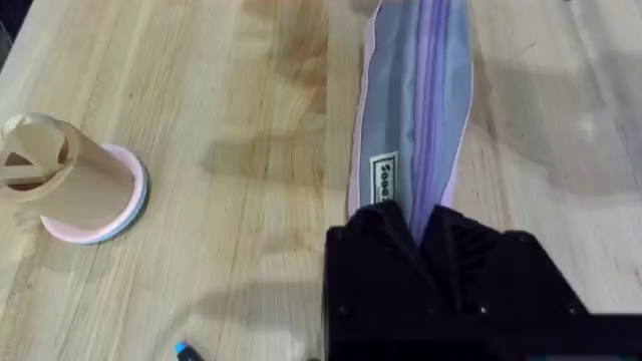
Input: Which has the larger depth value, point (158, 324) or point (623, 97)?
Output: Point (623, 97) is more distant.
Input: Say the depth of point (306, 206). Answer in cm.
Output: The depth is 27.9 cm.
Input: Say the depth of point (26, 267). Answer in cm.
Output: Roughly 27.4 cm.
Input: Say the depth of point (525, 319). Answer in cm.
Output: 9.2 cm or so.
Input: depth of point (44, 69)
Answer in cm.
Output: Roughly 35.1 cm.
